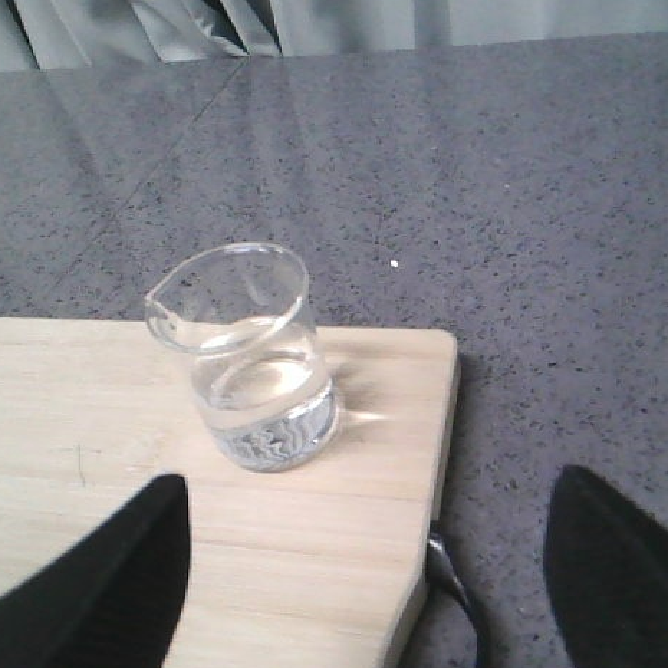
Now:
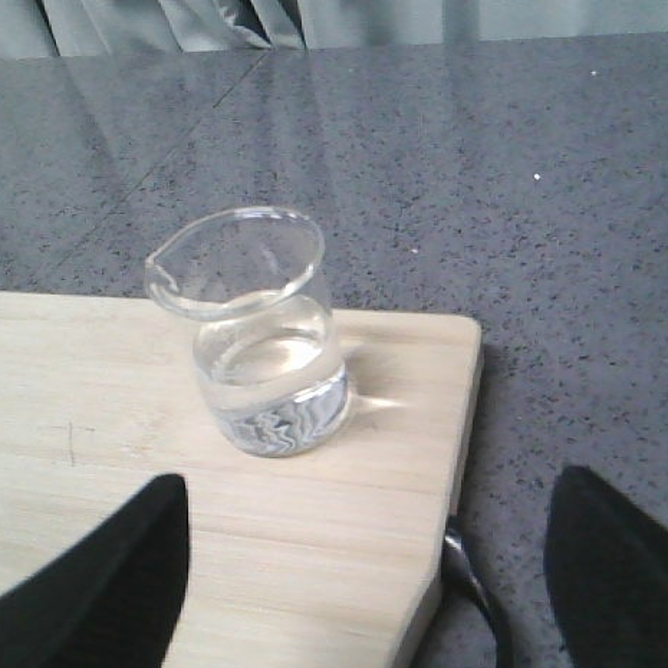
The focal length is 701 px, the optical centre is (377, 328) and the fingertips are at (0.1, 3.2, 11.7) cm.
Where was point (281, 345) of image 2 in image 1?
[272, 367]
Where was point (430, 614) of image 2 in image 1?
[417, 611]
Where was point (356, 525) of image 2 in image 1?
[347, 532]
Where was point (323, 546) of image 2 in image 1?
[317, 553]
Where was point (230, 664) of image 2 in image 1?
[236, 665]
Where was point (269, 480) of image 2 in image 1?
[265, 494]
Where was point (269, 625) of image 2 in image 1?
[270, 628]
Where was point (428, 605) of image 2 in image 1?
[415, 603]
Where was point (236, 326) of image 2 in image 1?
[230, 356]
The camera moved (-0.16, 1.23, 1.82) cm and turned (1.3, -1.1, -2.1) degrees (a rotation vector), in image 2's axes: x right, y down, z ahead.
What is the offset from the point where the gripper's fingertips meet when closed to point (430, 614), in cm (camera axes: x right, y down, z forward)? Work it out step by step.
Same point in image 1: (417, 611)
Lens distortion: small, but the point shifts too little to triangulate reliably
Depth ≈ 18.1 cm
Right of the camera = (x - centre x) * depth / focal length = (430 - 377) * 18.1 / 701 = 1.4 cm
Down from the camera = (y - centre y) * depth / focal length = (614 - 328) * 18.1 / 701 = 7.4 cm
Offset = (right, down, depth) - fingertips = (1.4, 7.4, 18.1) - (0.1, 3.2, 11.7) = (1.3, 4.2, 6.4) cm
Would the fingertips close on that exact spot? no
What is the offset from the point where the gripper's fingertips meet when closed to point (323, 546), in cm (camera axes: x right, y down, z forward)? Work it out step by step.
Same point in image 1: (317, 553)
Lens distortion: small
With the camera's turn undone = (317, 553) rotated by (-1.3, 1.1, 2.1) degrees = (322, 568)
Parallax in y = 568 - 546 = 22 px
Pixels from centre = 568 - 328 = 240 px
Depth = (focal length * move down - pixels from centre * move ahead) / parallax = (701 * 1.23 - 240 * 1.82) / 22 = (862.23 - 436.8) / 22 = 425.43 / 22 = 19.3 cm
Right of the camera = (x - centre x) * depth / focal length = (323 - 377) * 19.3 / 701 = -1.5 cm
Down from the camera = (y - centre y) * depth / focal length = (546 - 328) * 19.3 / 701 = 6.0 cm
Offset = (right, down, depth) - fingertips = (-1.5, 6.0, 19.3) - (0.1, 3.2, 11.7) = (-1.6, 2.8, 7.6) cm
Would the fingertips close on that exact spot? no
